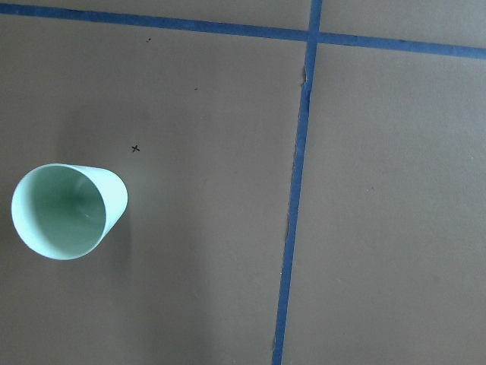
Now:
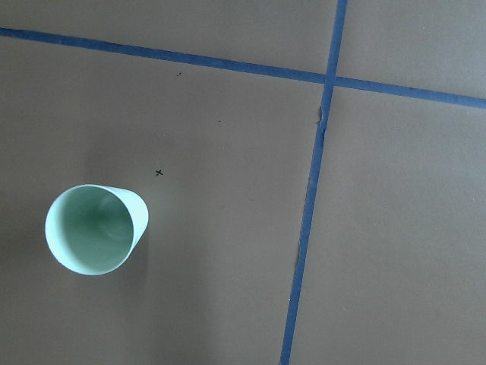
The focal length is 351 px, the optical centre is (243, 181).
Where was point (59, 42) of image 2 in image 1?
[17, 12]
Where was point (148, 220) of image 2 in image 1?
[127, 200]
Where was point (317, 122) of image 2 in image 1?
[301, 84]
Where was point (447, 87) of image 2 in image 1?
[441, 38]
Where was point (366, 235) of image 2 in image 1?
[359, 202]
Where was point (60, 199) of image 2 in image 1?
[26, 181]
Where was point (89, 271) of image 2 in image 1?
[62, 256]
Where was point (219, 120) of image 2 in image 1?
[196, 88]
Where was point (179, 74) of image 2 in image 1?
[149, 39]
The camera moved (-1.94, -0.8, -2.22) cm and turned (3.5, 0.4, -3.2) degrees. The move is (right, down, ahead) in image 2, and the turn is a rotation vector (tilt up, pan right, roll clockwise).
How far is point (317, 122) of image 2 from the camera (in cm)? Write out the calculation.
In image 1: (301, 84)
Lens distortion: small
With the camera's turn undone = (301, 84) rotated by (-3.5, -0.4, 3.2) degrees = (302, 110)
Shift in x = 302 - 317 = -15 px
Pixels from centre = 302 - 243 = 59 px
Depth = (focal length * move right - pixels from centre * move ahead) / shift = (351 * (-1.94) - 59 * (-2.22)) / (-15) = (-680.94 - (-130.98)) / (-15) = -549.96 / (-15) = 36.7 cm
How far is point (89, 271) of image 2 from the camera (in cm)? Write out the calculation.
In image 1: (62, 256)
Lens distortion: small
With the camera's turn undone = (62, 256) rotated by (-3.5, -0.4, 3.2) degrees = (52, 269)
Shift in x = 52 - 89 = -37 px
Pixels from centre = 52 - 243 = -191 px
Depth = (focal length * move right - pixels from centre * move ahead) / shift = (351 * (-1.94) - (-191) * (-2.22)) / (-37) = (-680.94 - 424.02) / (-37) = -1104.96 / (-37) = 29.9 cm
